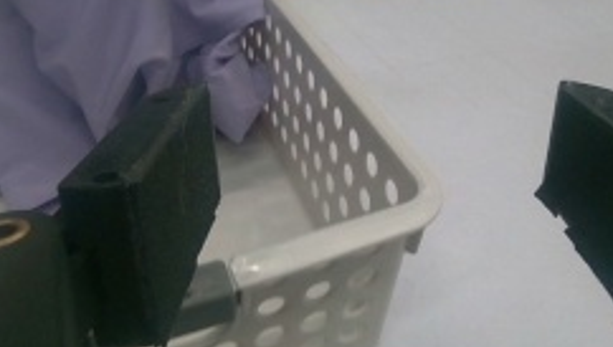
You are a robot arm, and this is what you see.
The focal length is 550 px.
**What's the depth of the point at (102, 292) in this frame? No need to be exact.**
3 in.

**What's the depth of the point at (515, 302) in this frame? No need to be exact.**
9 in.

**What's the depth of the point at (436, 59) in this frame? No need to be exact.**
16 in.

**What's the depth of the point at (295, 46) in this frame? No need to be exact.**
10 in.

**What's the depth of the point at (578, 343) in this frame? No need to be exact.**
9 in.

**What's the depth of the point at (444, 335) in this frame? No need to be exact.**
9 in.

